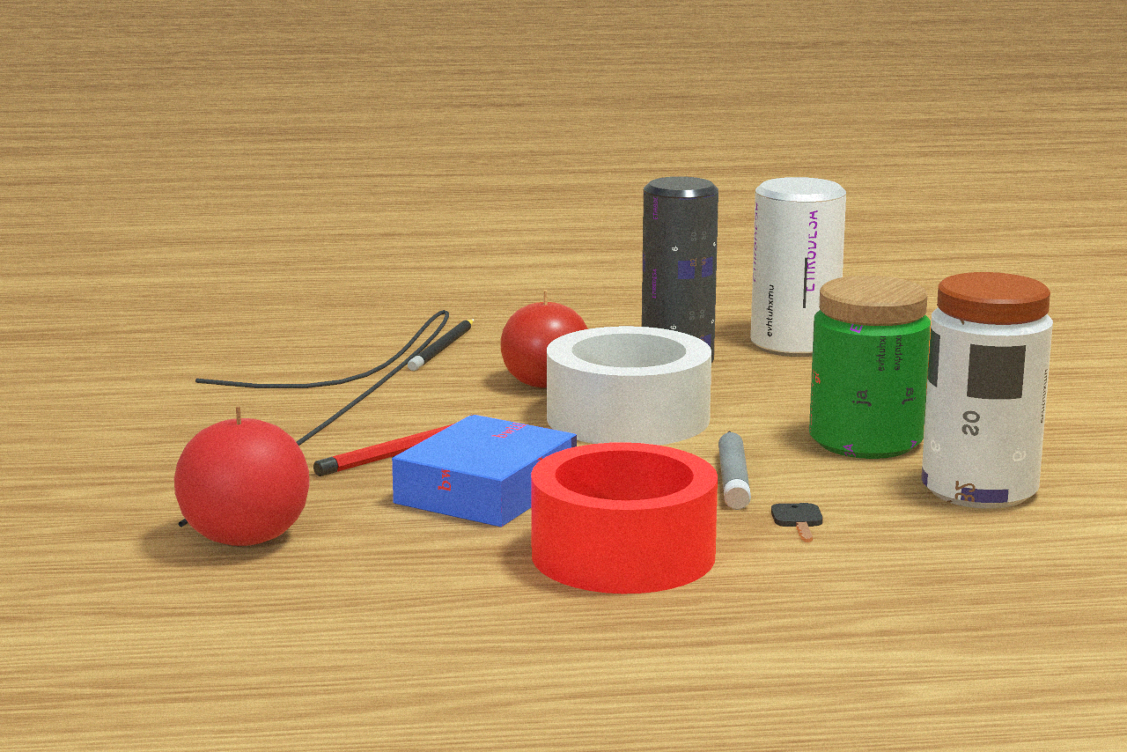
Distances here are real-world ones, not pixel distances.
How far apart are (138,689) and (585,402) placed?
406mm

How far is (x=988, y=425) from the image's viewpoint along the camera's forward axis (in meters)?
1.11

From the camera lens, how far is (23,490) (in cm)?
116.1

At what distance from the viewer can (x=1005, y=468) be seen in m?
1.12

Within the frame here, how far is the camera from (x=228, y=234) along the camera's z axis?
1766 millimetres

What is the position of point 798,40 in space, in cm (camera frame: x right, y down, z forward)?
(35.8, -51.3, 293.2)

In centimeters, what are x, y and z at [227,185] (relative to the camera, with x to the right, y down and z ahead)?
(-34.4, -19.5, 196.4)

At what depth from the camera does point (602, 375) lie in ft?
4.00

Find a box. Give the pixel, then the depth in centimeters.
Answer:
(475, 468), 111.2 centimeters

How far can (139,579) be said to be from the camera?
103.6 cm

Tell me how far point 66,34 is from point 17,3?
0.41 metres

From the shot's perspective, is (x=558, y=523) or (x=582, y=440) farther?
(x=582, y=440)

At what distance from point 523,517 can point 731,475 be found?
0.417ft

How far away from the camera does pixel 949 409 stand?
111.9 cm

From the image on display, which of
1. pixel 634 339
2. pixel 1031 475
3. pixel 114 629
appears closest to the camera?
pixel 114 629

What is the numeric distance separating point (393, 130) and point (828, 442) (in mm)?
1138

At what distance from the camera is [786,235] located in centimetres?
138.3

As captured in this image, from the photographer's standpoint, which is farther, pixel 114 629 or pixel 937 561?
pixel 937 561
